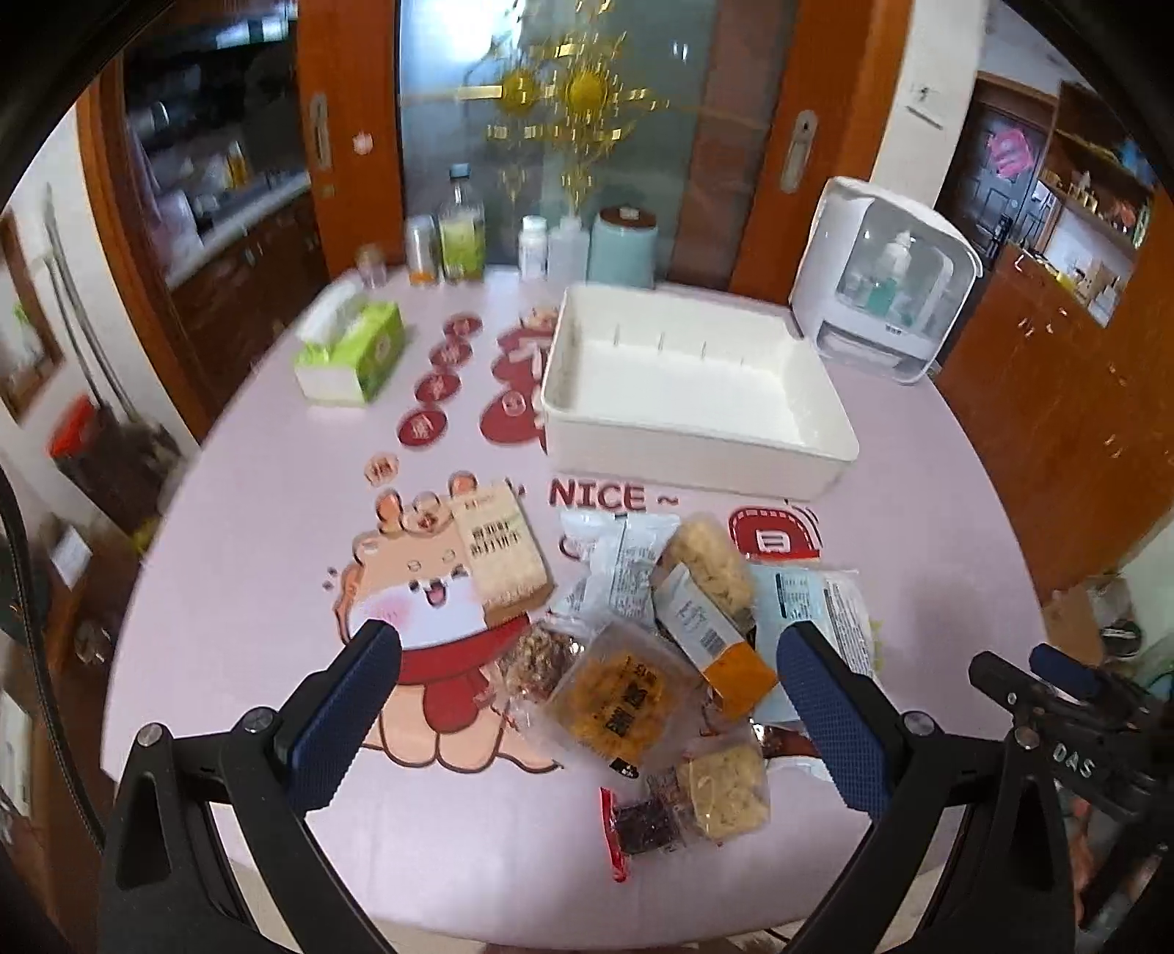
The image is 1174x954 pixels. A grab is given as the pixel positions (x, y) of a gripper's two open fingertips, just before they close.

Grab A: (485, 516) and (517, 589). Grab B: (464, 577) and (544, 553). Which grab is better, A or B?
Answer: B

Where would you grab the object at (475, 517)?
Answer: [[456, 563], [542, 539]]

